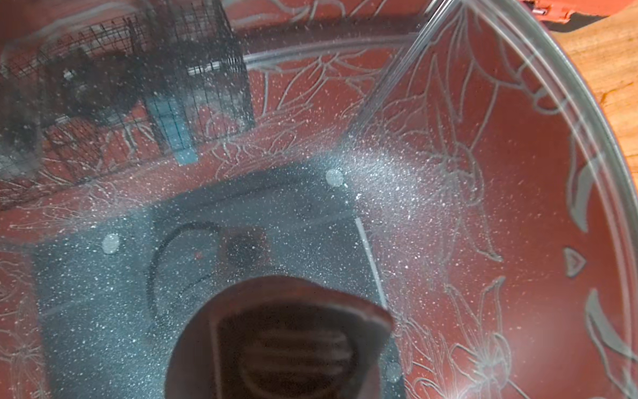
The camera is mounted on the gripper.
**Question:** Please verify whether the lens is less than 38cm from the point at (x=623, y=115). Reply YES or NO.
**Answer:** YES.

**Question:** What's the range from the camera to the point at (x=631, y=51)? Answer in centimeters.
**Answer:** Around 27.8cm.

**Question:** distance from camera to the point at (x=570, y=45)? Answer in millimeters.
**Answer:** Around 267mm.

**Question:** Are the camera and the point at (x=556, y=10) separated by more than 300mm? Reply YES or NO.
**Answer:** NO.

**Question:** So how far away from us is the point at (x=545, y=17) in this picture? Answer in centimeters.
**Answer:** Around 22.9cm.

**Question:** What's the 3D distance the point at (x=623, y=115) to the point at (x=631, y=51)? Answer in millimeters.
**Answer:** Around 41mm.

